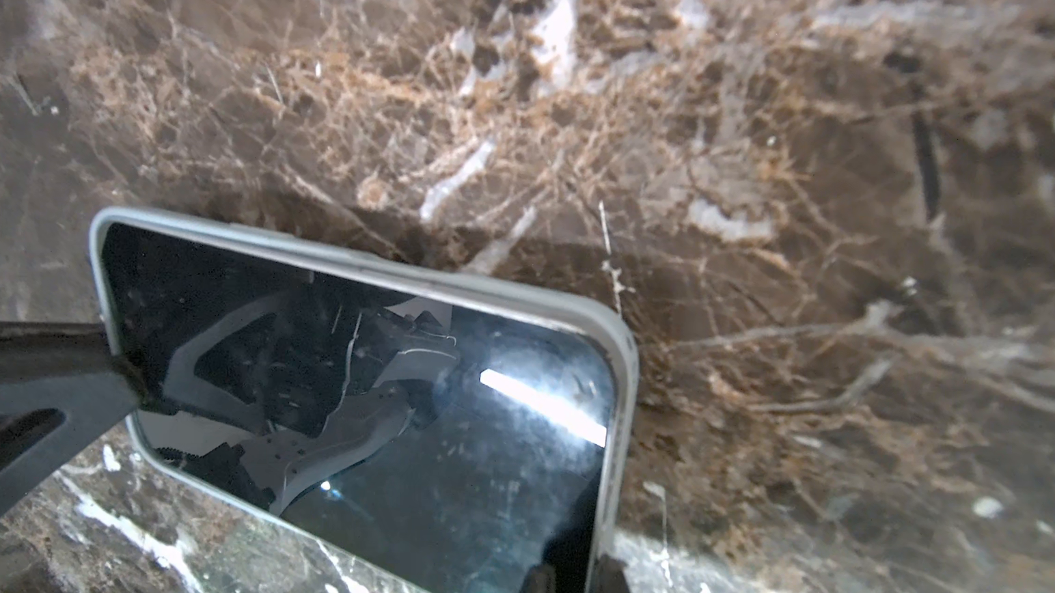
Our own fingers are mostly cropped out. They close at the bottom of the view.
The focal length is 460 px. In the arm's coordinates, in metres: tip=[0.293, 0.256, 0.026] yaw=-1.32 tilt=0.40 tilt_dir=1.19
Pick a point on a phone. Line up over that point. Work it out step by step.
Phone: at (380, 400)
Spot straight below the gripper: (592, 531)
Error right in the picture ≈ -0.046 m
Error up in the picture ≈ 0.031 m
Picture right, in the arm's axes = (cos(yaw), sin(yaw)) = (cos(-1.32), sin(-1.32)) = (0.248, -0.969)
Picture up, in the arm's axes = (-sin(yaw), cos(yaw)) = (0.969, 0.248)
Move = error right × picture right + error up × picture up = -0.046 × (0.248, -0.969) + 0.031 × (0.969, 0.248) = (0.019, 0.052) m
New position = tip + move = (0.293, 0.256) + (0.019, 0.052) = (0.312, 0.308) m
Length of the move = √(0.019² + 0.052²) = 0.055 m
Already lined up (within 0.02 m)? 0.055 ≥ 0.02, so no
